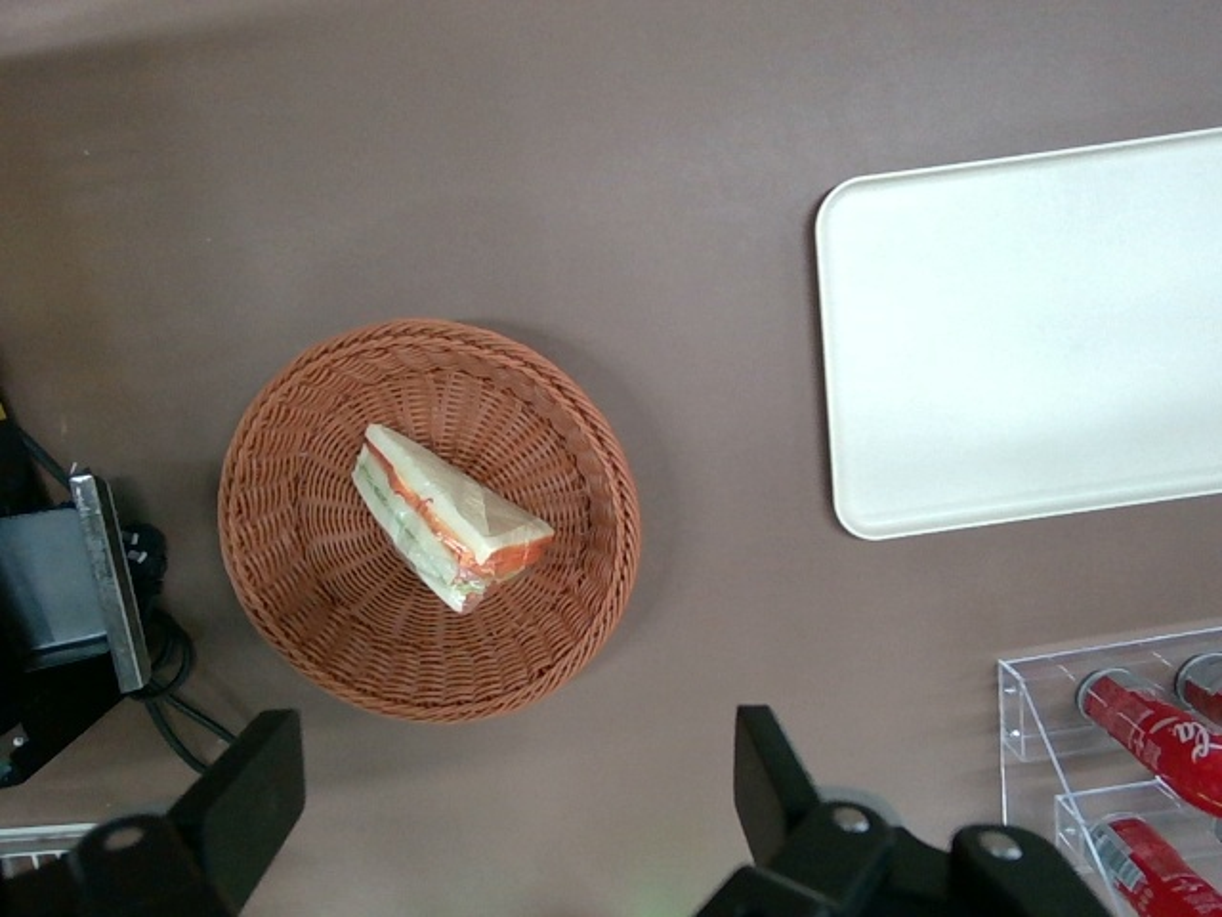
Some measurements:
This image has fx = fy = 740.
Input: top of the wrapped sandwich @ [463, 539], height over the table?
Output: It reaches 0.132 meters.
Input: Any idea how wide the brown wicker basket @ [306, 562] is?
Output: That'd be about 0.288 meters.
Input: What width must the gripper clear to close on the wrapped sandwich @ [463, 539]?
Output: About 0.074 meters across.
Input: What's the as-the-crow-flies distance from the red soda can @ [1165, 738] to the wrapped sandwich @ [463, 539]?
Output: The distance is about 0.524 meters.
